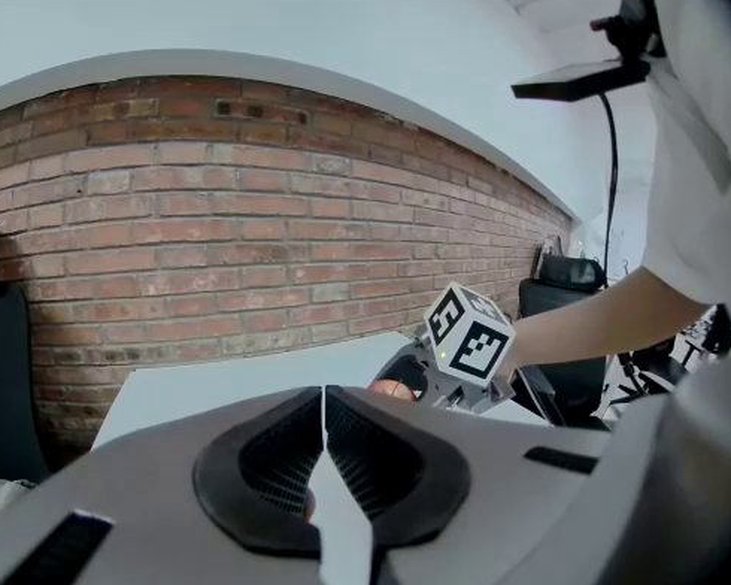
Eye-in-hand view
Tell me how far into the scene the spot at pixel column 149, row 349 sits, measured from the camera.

15.7 in

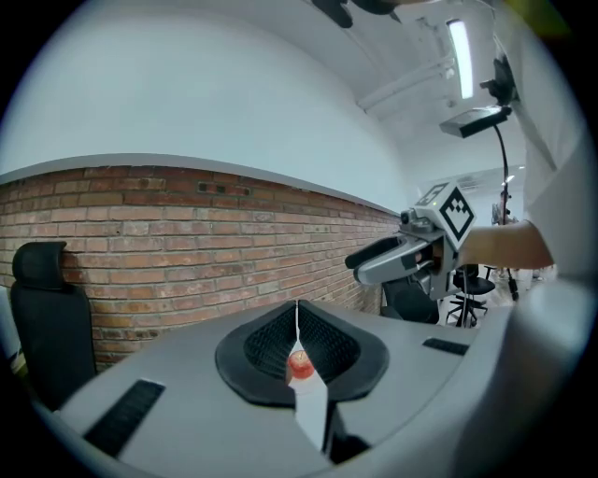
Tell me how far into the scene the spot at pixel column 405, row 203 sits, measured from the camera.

83.3 in

